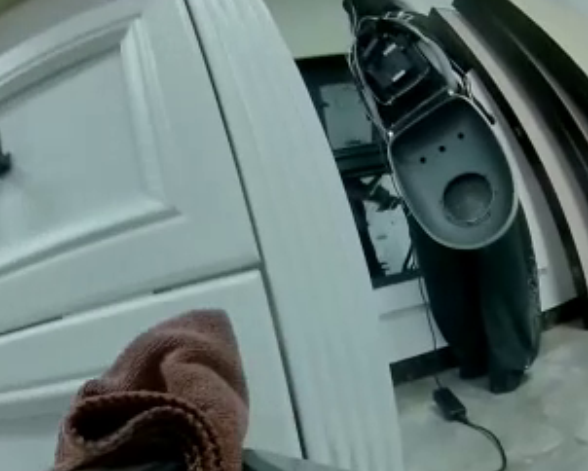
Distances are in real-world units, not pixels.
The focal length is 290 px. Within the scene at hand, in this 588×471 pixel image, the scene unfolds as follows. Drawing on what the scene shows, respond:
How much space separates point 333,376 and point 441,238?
800 mm

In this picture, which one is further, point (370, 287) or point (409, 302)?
point (409, 302)

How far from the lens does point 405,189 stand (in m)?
0.948

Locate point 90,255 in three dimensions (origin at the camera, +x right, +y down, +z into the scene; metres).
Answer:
(-0.107, 0.006, 0.133)

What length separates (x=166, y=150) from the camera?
15.6cm

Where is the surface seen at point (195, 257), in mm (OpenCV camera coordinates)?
(-48, 10, 140)

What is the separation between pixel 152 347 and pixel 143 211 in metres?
0.079

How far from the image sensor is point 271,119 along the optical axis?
16.7 cm

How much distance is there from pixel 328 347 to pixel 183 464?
0.086 meters

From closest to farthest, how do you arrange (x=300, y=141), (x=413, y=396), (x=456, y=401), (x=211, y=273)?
(x=211, y=273) → (x=300, y=141) → (x=456, y=401) → (x=413, y=396)

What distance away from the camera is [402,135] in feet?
3.267

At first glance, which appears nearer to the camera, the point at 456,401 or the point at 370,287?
the point at 370,287

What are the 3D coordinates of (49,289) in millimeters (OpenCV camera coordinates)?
(-132, 23, 124)

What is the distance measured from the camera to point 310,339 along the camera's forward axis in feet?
0.452

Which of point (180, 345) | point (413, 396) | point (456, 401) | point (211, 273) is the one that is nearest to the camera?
point (180, 345)

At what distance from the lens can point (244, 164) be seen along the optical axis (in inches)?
6.20

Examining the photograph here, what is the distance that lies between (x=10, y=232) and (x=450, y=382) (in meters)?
1.252

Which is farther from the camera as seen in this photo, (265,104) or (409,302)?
(409,302)

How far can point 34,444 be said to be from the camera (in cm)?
9.8

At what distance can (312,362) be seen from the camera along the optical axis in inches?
5.31

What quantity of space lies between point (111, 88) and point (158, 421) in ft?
0.649

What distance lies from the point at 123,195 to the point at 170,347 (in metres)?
0.097

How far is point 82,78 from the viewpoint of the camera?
0.548ft
